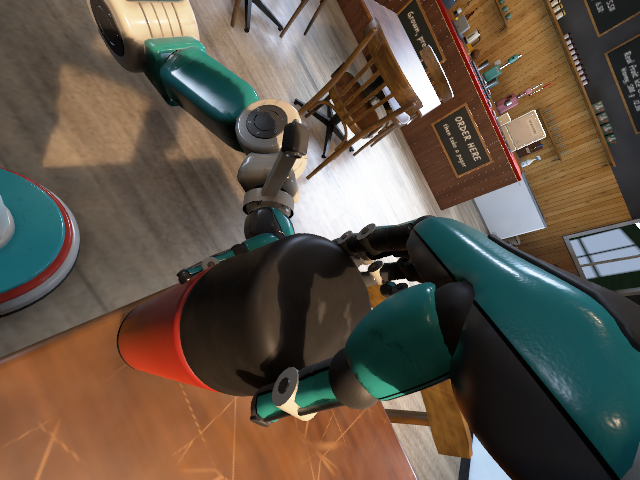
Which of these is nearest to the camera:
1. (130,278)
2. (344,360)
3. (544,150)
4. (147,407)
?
(344,360)

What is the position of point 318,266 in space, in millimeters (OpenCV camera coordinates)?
(-1, 11, 108)

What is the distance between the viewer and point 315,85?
218.5 cm

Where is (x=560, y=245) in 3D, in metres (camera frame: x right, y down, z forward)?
(4.794, 0.110, 5.103)

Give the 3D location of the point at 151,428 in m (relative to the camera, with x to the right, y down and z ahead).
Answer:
(-0.168, 0.188, 0.255)

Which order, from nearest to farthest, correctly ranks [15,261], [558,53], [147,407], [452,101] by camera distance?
1. [147,407]
2. [15,261]
3. [452,101]
4. [558,53]

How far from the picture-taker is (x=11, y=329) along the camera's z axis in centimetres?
67.9

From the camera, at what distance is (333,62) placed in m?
2.575

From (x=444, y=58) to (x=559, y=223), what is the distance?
13.975 feet

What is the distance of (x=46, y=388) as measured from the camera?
217 millimetres

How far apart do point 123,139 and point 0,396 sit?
3.593ft

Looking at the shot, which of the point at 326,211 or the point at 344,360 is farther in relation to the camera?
the point at 326,211

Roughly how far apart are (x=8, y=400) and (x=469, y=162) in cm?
370.7

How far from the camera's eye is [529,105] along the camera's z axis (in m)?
4.547

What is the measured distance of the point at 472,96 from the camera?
2849 mm

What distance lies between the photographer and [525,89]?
449.4cm

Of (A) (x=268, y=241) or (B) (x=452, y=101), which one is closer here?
(A) (x=268, y=241)

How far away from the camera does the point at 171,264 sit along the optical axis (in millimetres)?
992

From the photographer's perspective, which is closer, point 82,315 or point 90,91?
point 82,315

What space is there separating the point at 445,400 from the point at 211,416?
0.542 m

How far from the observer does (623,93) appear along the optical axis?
12.887ft

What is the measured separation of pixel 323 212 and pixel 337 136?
0.770 m

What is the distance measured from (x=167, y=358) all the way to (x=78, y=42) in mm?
1482
